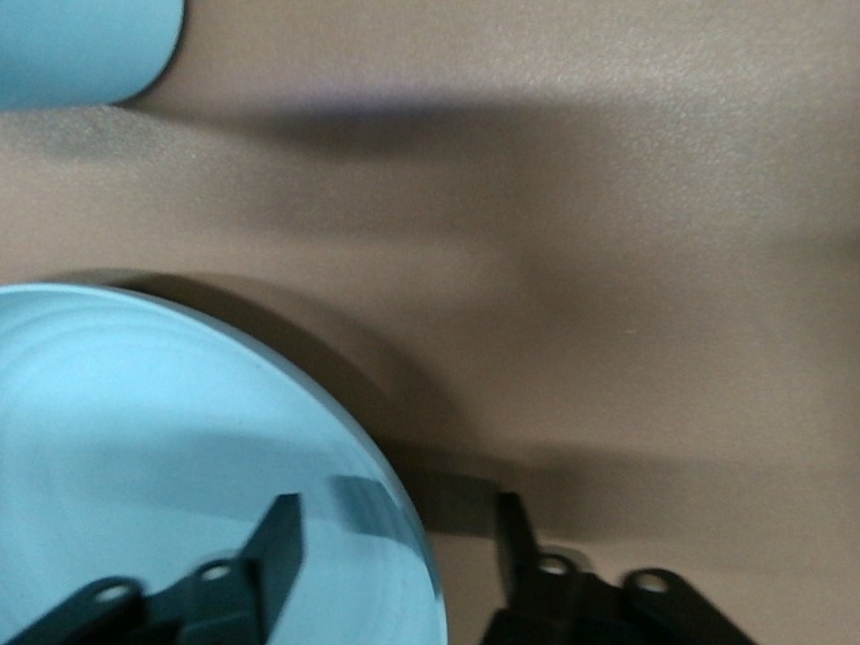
> Estimate the sideways and vertical offset of the light blue plate at pixel <156, 429> from the gripper's line of sight.
81 mm to the left and 24 mm up should do it.
> Robot, how far forward along the tool axis is the light blue plate at pixel <156, 429> from your fingertips?
Approx. 11 mm.
